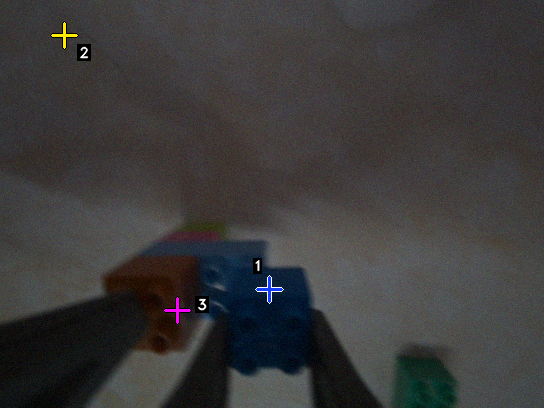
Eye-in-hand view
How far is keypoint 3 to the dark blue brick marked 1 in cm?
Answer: approx 3.7 cm
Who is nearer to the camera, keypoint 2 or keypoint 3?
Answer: It's keypoint 3.
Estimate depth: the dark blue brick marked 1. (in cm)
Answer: The camera is 8.5 cm from the dark blue brick marked 1.
